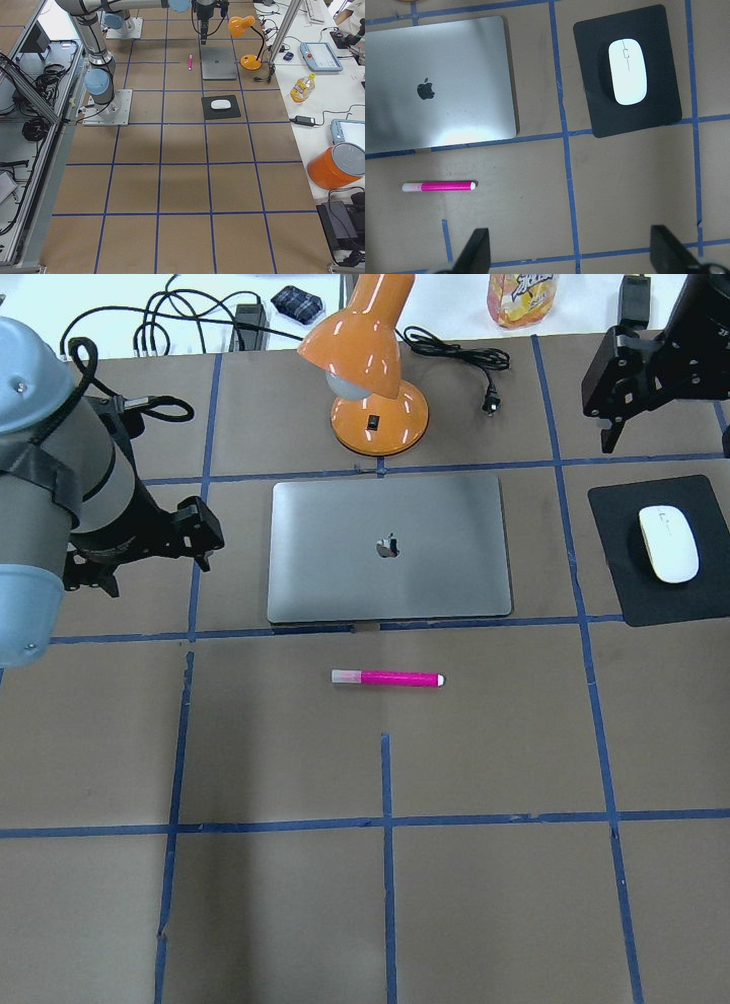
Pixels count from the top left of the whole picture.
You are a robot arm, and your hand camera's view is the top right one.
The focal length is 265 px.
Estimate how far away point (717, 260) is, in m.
0.515
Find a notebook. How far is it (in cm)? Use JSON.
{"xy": [439, 91], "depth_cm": 48.0}
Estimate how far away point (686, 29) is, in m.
0.469
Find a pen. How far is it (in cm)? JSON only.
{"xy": [438, 185], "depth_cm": 49.1}
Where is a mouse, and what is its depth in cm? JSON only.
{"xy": [627, 71], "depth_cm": 45.4}
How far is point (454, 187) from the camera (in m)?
0.491
